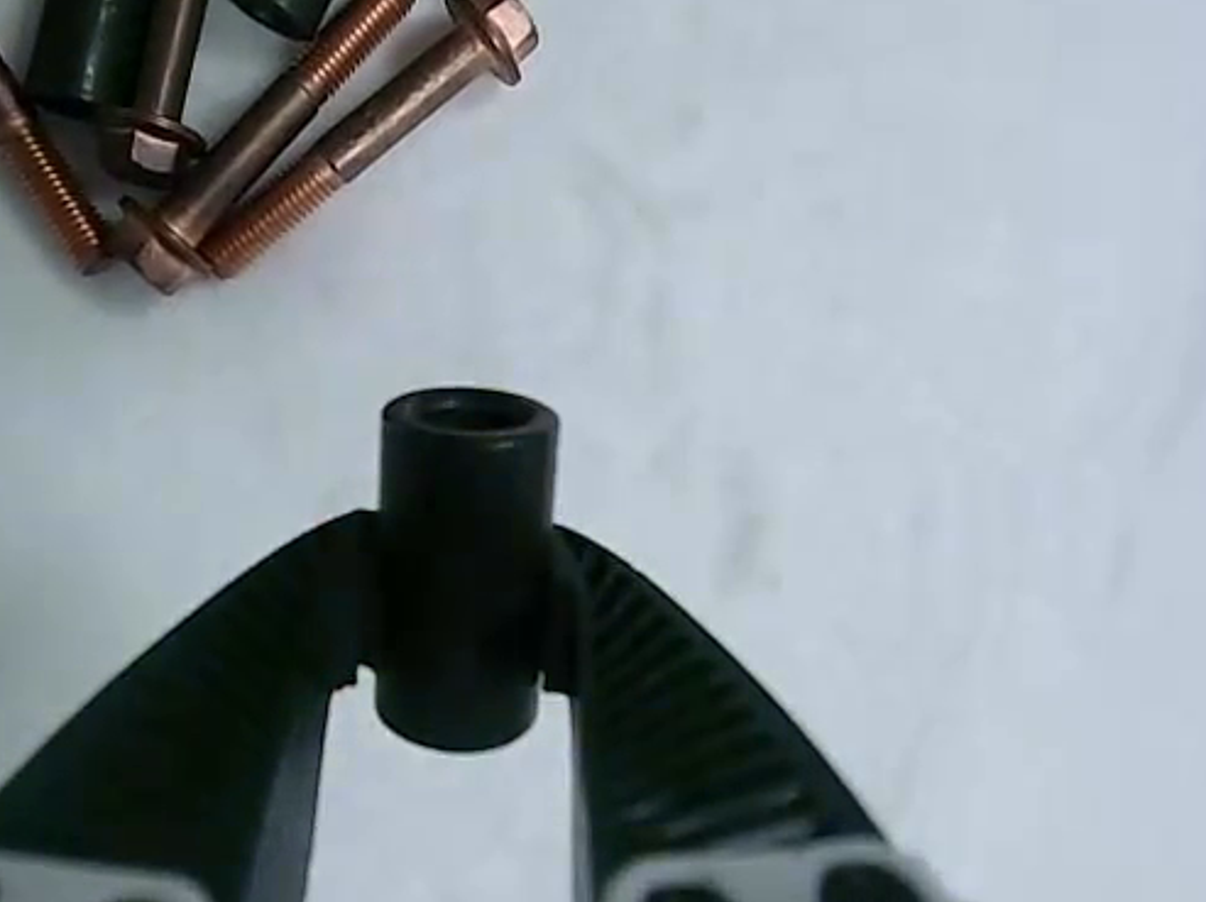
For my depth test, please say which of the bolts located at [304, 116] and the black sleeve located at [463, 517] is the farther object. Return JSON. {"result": "bolts"}
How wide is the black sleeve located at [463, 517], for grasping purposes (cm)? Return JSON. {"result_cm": 2.2}
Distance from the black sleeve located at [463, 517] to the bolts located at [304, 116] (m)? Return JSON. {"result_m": 0.107}
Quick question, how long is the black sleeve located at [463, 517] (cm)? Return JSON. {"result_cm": 4.4}
